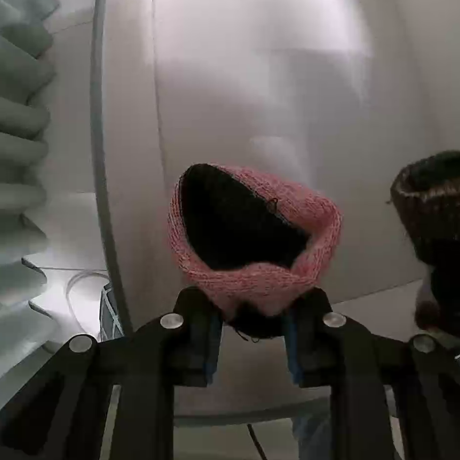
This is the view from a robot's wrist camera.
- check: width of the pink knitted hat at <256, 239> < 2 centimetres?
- No
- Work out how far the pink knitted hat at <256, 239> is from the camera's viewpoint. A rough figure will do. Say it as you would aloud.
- Nine centimetres
